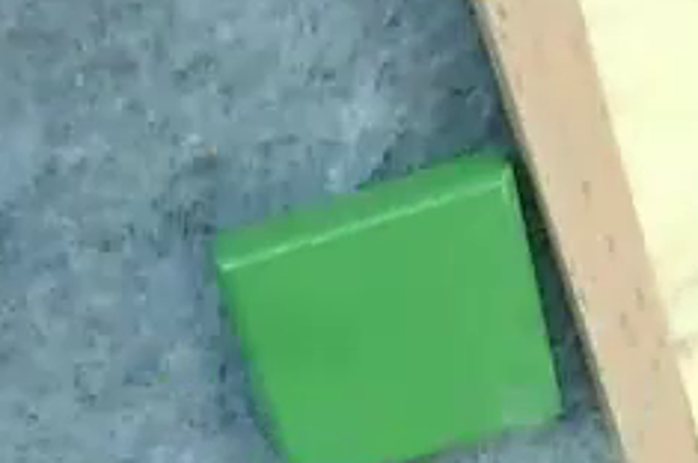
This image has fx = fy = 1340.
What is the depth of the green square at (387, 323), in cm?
15.5
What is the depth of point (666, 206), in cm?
15.6
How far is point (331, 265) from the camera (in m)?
0.15
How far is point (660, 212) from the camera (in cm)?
15.6
